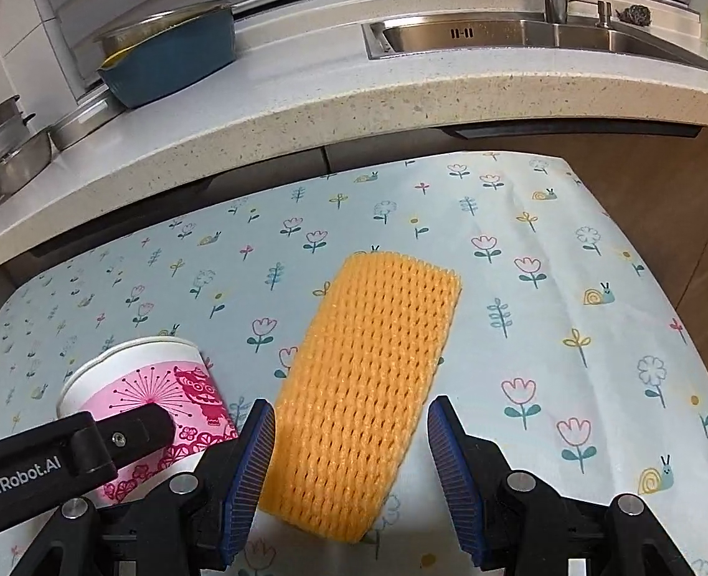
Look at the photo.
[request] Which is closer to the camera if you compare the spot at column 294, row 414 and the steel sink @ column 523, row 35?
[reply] The spot at column 294, row 414, I think.
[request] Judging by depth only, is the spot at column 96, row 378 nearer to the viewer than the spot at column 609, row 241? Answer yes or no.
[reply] Yes
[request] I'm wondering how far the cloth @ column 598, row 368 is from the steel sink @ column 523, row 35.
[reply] About 753 millimeters.
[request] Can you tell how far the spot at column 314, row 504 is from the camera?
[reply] Maybe 124 millimeters.
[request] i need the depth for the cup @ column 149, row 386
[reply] 155 millimeters, roughly.
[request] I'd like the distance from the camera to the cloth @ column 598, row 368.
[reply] 146 millimeters, roughly.
